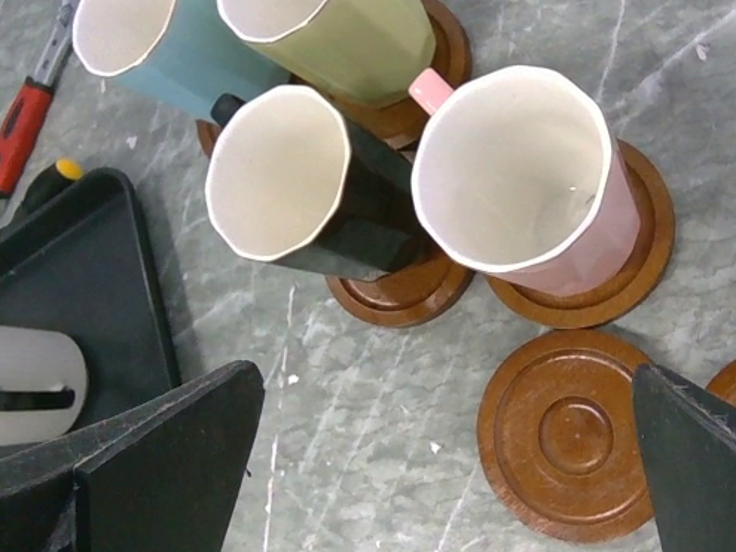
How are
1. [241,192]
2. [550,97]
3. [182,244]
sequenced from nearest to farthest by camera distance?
[550,97] < [241,192] < [182,244]

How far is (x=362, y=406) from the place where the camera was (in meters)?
0.405

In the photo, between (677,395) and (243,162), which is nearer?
(677,395)

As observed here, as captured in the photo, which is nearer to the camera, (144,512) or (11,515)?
(11,515)

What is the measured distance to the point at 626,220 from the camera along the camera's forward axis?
26.7 cm

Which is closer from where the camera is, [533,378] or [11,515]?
[11,515]

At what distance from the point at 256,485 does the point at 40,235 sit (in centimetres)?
30.2

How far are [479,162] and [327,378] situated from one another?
0.192 metres

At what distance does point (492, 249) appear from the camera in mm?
290

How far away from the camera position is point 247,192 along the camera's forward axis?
0.333 metres

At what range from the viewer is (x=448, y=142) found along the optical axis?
274mm

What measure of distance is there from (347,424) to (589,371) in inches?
6.28

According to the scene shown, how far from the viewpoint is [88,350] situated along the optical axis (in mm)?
546

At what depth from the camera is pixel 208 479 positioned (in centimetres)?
12.8

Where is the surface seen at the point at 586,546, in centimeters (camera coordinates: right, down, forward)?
(11.3, 14.1, 31.7)

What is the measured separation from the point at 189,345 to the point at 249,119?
0.220 metres

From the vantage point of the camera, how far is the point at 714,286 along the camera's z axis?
304mm

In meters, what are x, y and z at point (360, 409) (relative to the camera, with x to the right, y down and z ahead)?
(-0.003, 0.083, 0.405)

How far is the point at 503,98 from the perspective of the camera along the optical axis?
26.6cm

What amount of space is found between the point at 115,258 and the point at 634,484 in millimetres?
427

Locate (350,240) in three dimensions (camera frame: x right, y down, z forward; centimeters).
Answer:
(-0.7, -1.6, 30.7)

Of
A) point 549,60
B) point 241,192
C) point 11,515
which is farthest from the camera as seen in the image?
point 549,60

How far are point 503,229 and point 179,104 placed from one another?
22.6 cm
